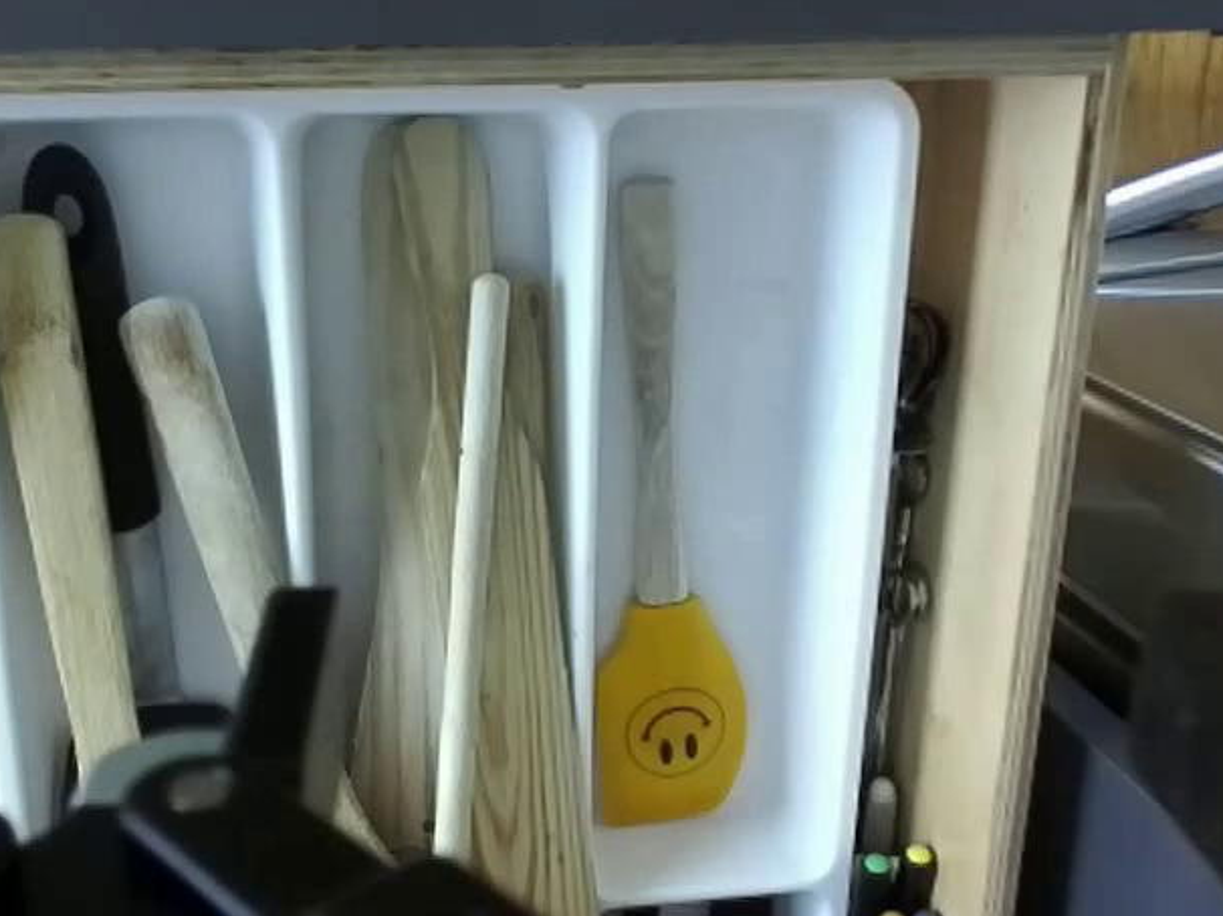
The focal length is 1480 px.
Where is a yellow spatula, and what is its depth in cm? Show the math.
Position in the image: (671, 699)
Endpoints: (671, 186), (671, 820)
Apparent size = 820 - 186 = 634 px
True size: about 22.9 cm
Depth = focal length * true size / apparent size = 1480 * 22.9 / 634 = 53.5 cm
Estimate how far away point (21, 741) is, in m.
0.467
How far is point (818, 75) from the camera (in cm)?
40.1
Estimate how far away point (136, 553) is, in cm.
47.0
